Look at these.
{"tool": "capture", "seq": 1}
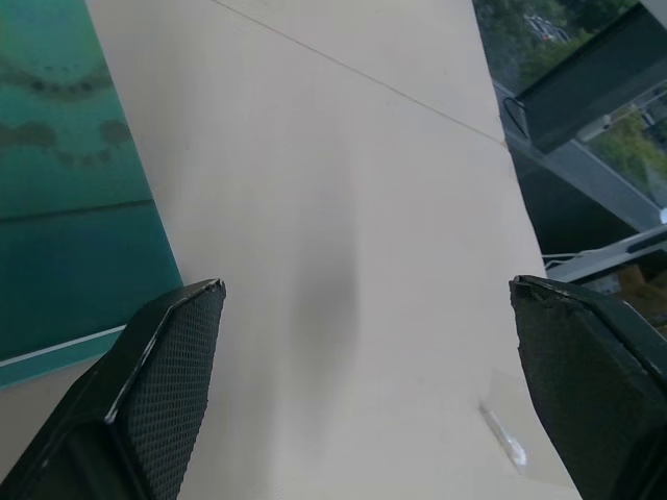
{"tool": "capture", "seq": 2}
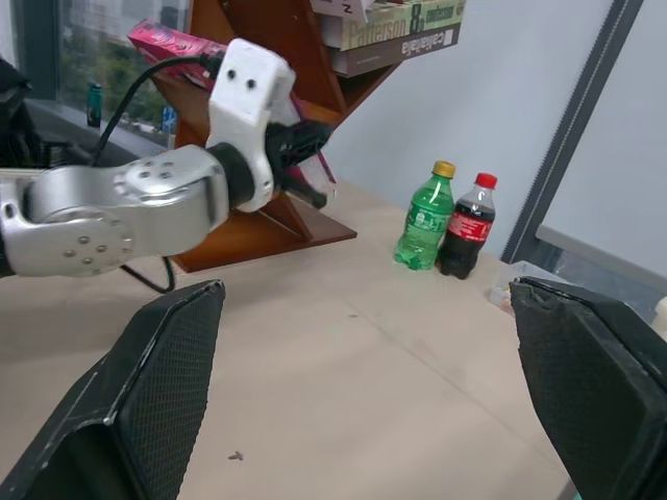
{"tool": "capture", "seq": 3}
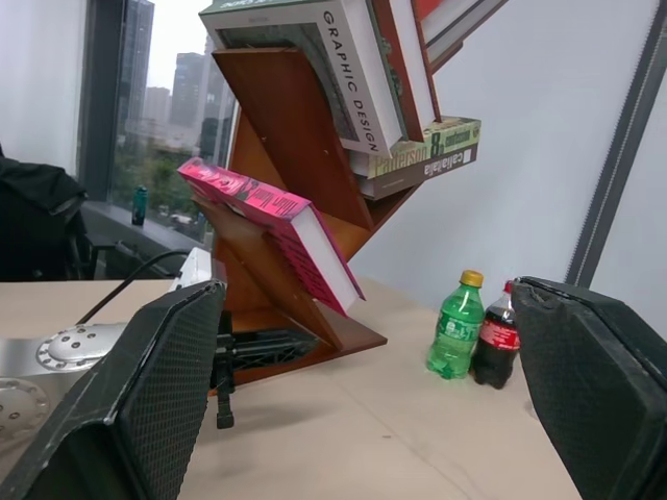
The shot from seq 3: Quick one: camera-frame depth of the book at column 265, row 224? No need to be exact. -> 0.41 meters
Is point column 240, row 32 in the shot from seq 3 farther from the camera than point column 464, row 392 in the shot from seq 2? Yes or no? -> Yes
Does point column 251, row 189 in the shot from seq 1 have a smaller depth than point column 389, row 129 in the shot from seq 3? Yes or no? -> Yes
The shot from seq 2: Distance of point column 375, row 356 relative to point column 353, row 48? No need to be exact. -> 0.32 meters
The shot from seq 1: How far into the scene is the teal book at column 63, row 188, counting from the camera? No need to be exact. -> 0.09 meters
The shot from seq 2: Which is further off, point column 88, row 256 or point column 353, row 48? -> Point column 353, row 48
